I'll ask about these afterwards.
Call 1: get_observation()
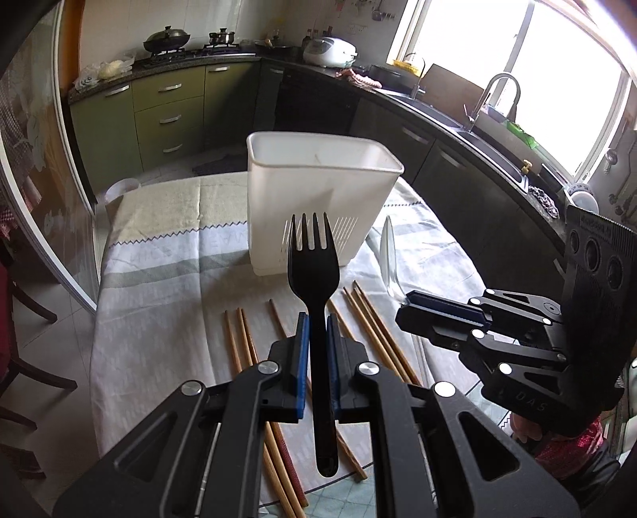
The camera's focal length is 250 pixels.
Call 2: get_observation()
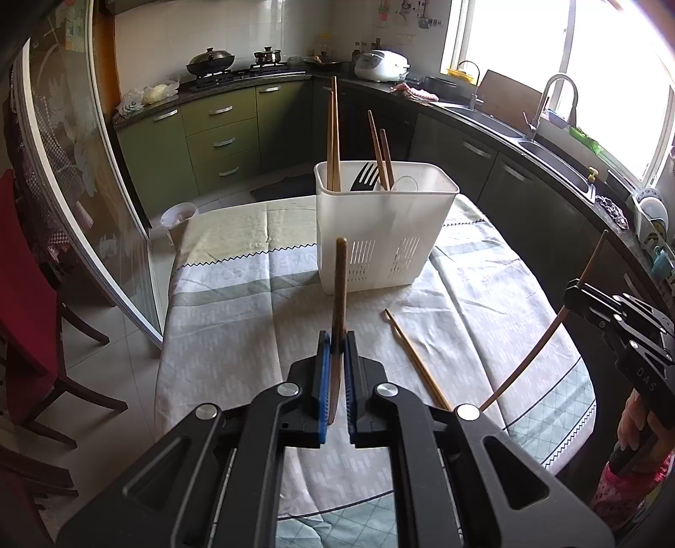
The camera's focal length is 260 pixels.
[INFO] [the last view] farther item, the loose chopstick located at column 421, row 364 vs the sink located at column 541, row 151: sink
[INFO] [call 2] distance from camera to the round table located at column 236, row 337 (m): 0.292
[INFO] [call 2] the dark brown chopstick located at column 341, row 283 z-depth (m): 0.118
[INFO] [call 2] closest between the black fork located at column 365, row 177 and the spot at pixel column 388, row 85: black fork located at column 365, row 177
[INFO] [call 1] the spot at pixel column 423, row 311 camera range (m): 0.131
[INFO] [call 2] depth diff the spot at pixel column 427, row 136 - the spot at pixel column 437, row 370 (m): 0.676
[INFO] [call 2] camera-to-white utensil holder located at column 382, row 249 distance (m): 0.285
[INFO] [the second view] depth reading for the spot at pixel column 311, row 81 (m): 1.354
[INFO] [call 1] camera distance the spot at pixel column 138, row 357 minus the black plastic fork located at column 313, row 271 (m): 0.069
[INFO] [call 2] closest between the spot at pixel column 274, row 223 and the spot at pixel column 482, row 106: spot at pixel column 274, row 223
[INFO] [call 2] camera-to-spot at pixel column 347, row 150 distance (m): 1.455
